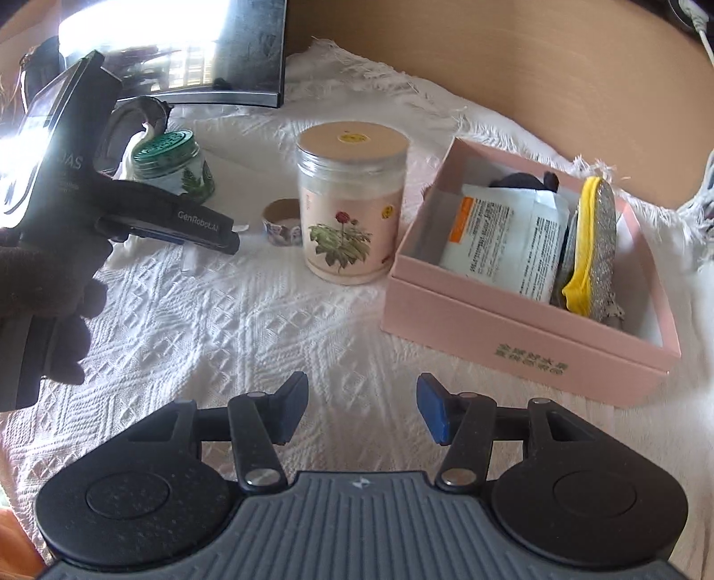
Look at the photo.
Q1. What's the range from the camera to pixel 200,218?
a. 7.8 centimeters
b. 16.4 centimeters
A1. b

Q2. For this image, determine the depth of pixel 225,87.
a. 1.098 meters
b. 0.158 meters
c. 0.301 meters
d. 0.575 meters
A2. c

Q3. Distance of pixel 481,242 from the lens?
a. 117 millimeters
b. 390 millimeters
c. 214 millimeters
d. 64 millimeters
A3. c

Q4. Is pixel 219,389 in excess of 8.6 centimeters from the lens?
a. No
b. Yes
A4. b

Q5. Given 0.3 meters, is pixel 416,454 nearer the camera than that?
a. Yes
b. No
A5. a

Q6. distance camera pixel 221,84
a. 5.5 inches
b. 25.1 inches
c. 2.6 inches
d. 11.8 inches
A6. d

